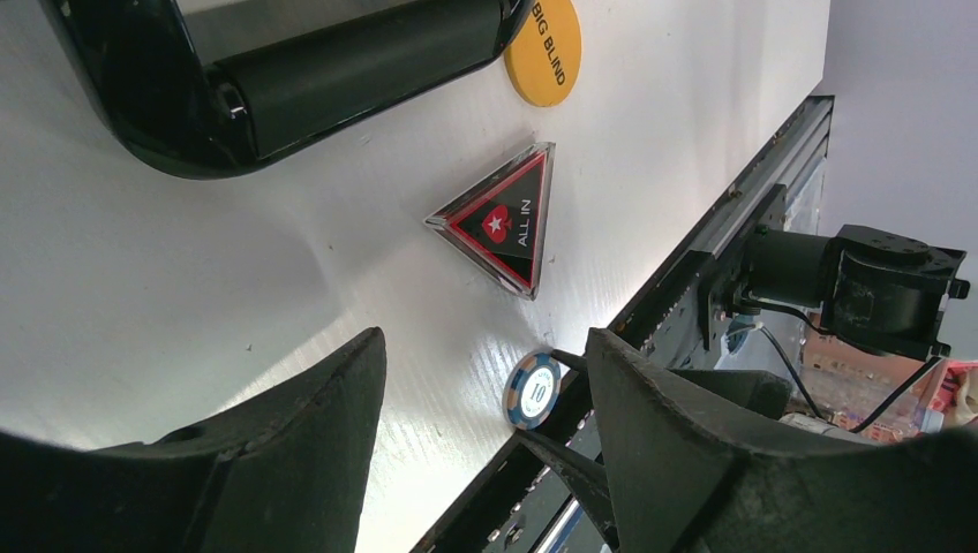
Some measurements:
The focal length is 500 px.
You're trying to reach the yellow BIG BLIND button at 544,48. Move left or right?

Going by the photo, right.

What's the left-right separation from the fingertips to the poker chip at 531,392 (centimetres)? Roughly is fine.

Should be 2 centimetres to the right.

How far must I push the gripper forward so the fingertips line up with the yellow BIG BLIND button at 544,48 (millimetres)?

120 millimetres ahead.

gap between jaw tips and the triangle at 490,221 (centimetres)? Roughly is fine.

Approximately 6 centimetres.

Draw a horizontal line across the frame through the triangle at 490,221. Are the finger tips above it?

No.

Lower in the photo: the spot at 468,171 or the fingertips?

In the photo, the fingertips appear lower than the spot at 468,171.

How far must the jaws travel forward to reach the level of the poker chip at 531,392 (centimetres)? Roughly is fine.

About 3 centimetres, forward only.

